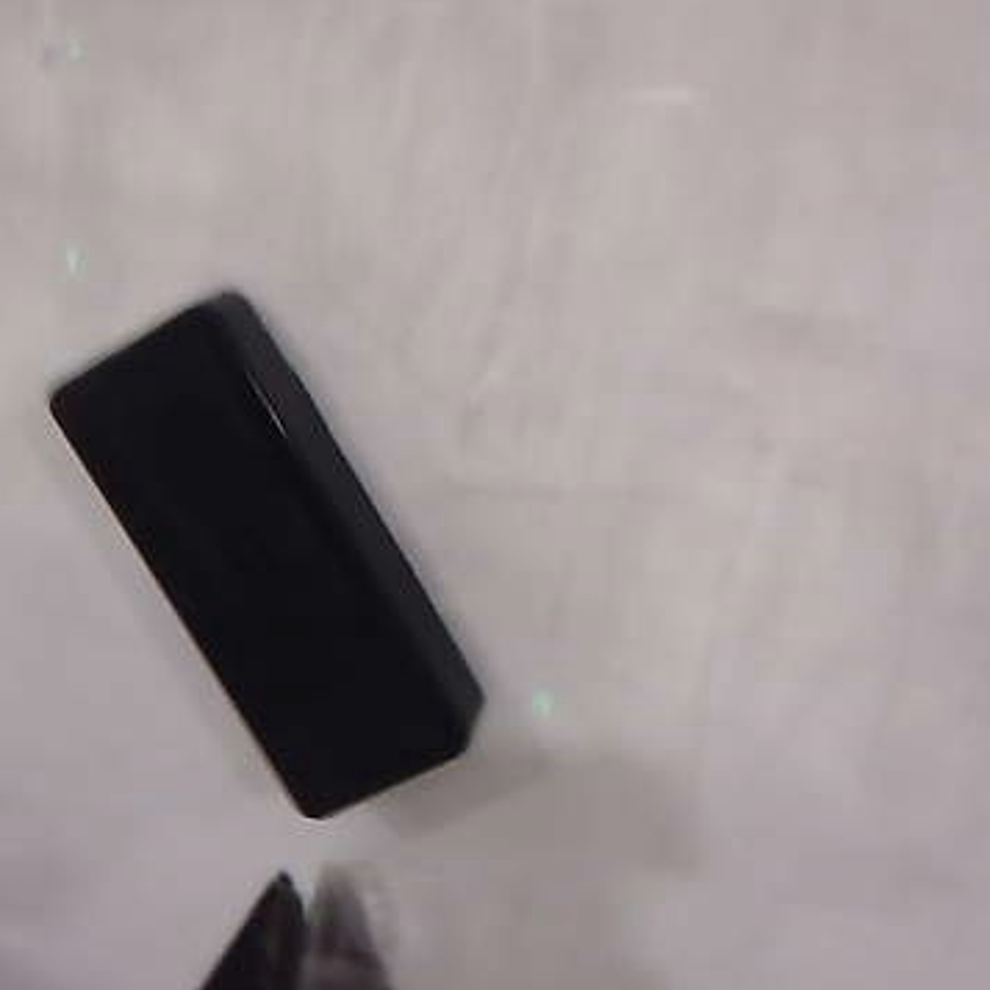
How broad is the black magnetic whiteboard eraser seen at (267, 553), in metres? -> About 0.053 metres.
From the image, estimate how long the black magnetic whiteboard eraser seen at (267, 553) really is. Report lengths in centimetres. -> About 12.2 centimetres.
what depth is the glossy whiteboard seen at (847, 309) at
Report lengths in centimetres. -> About 28.0 centimetres.
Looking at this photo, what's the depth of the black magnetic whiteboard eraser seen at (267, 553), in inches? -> About 11.6 inches.
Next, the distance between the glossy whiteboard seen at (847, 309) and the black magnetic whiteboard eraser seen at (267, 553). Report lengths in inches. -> About 5.6 inches.
